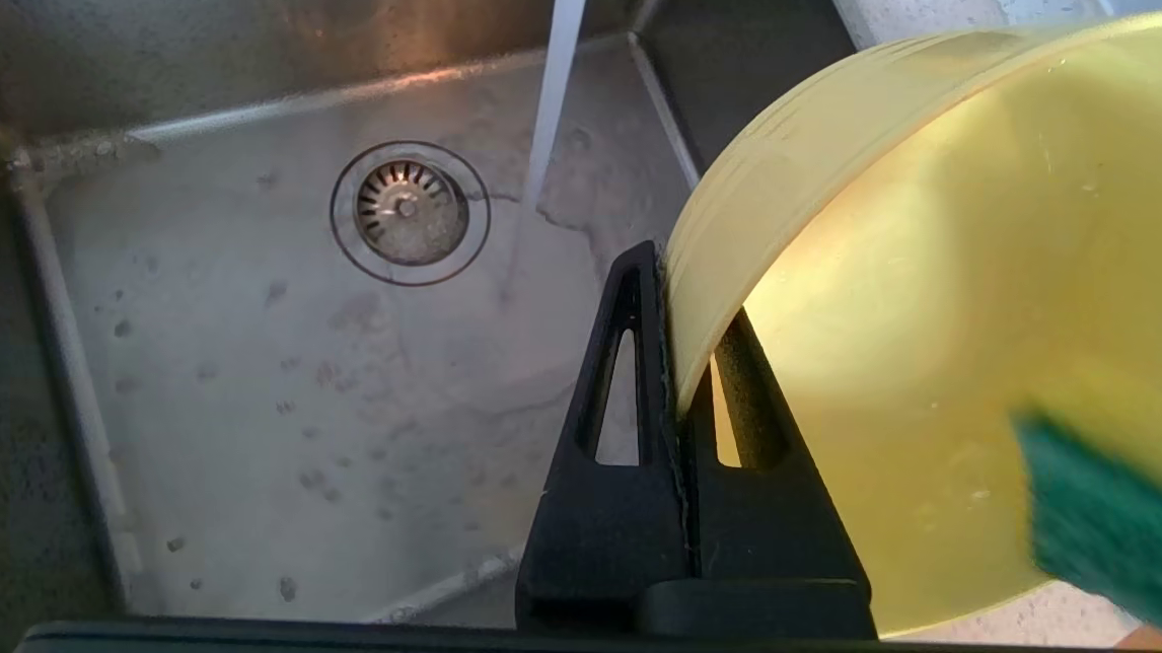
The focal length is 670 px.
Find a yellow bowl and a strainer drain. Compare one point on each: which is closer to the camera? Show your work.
Yellow bowl: pixel (961, 220), depth ≈ 15.0 cm
Strainer drain: pixel (412, 205), depth ≈ 52.5 cm
Depths: 15.0 < 52.5
Closer: yellow bowl
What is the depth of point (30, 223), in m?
0.452
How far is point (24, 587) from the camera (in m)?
0.321
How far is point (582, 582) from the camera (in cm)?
7.1
